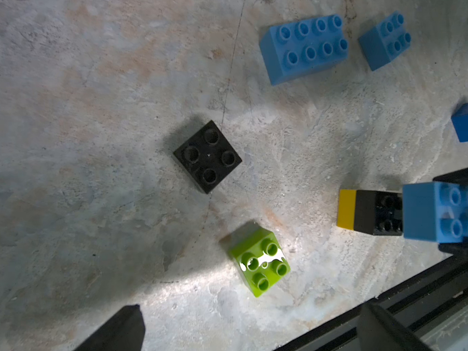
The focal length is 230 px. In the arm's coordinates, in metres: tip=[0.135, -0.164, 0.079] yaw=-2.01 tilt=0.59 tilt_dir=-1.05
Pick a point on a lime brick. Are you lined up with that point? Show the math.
Lime brick: at (259, 257)
Where the gripper would land: (213, 261)
Gap right in the image ≈ 0.027 m
Gap up in the image ≈ 0.005 m
Image right, in the arm's axes = (cos(yaw), sin(yaw)) = (cos(-2.01), sin(-2.01)) = (-0.425, -0.905)
Image up, in the arm's axes = (-sin(yaw), cos(yaw)) = (0.905, -0.425)
Move = gap right * image right + gap up * image up = 0.027 * (-0.425, -0.905) + 0.005 * (0.905, -0.425) = (-0.007, -0.027) m
Target = tip + move = (0.135, -0.164) + (-0.007, -0.027) = (0.128, -0.191) m
Distance to move = sqrt((-0.007)^2 + (-0.027)^2) = 0.028 m
Lined up (within 0.02 m)? 0.028 >= 0.02, so no
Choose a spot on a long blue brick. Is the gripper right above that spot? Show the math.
Long blue brick: at (302, 47)
Where the gripper would land: (213, 261)
Gap right in the image ≈ 0.061 m
Gap up in the image ≈ 0.145 m
Image right, in the arm's axes = (cos(yaw), sin(yaw)) = (cos(-2.01), sin(-2.01)) = (-0.425, -0.905)
Image up, in the arm's axes = (-sin(yaw), cos(yaw)) = (0.905, -0.425)
Move = gap right * image right + gap up * image up = 0.061 * (-0.425, -0.905) + 0.145 * (0.905, -0.425) = (0.105, -0.117) m
Target = tip + move = (0.135, -0.164) + (0.105, -0.117) = (0.240, -0.281) m
Distance to move = sqrt(0.105^2 + (-0.117)^2) = 0.157 m
Lined up (within 0.02 m)? 0.157 >= 0.02, so no
